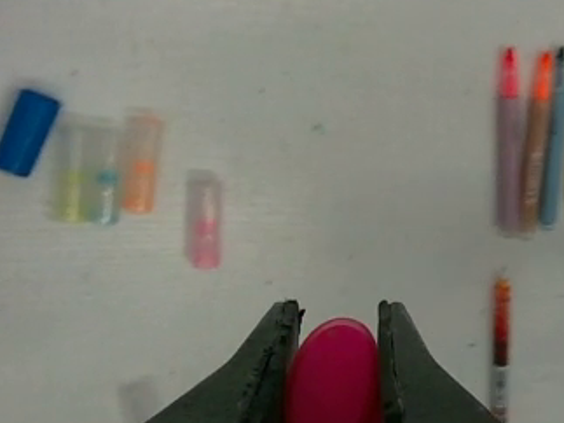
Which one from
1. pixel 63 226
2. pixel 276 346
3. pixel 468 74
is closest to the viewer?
pixel 276 346

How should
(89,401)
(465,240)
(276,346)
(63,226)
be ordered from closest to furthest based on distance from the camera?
1. (276,346)
2. (63,226)
3. (89,401)
4. (465,240)

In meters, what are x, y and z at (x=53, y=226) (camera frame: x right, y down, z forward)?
(-0.091, 0.006, 0.291)

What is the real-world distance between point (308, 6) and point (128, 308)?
0.506 ft

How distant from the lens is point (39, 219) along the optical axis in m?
0.29

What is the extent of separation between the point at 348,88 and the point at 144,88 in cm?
9.2

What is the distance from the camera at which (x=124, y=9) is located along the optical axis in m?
0.28

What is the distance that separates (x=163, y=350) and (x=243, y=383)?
0.754 ft

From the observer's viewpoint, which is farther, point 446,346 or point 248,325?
point 446,346

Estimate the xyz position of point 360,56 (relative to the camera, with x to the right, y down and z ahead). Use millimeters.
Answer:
(37, -72, 316)

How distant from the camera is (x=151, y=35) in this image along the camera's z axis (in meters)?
0.28

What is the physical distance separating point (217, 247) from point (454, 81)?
14.4 cm

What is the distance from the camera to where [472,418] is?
8.6 cm

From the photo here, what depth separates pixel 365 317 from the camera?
36.1 cm

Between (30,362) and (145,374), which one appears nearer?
(30,362)

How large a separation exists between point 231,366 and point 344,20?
229mm

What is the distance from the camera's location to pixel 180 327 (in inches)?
12.76

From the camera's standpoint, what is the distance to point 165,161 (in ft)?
0.98

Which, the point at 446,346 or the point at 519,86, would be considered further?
the point at 446,346

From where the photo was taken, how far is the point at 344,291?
0.35m

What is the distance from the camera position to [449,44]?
33.0 centimetres

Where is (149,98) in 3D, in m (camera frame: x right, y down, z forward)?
(-0.053, -0.046, 0.289)

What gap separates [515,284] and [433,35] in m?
0.16
